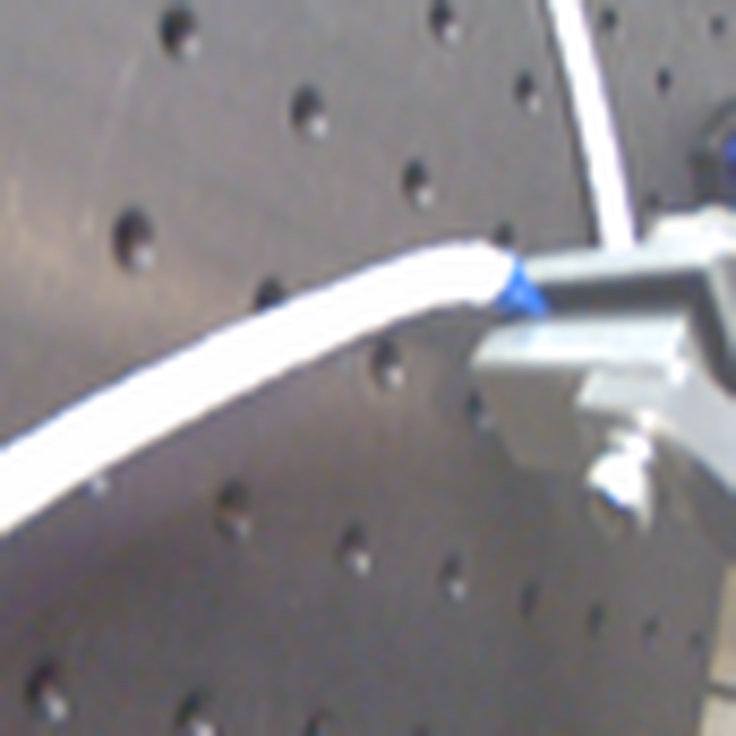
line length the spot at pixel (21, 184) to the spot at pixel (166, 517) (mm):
42
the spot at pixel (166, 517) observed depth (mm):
128
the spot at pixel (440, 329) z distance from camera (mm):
163
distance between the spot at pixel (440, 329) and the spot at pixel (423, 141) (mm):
26
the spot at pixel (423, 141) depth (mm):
159
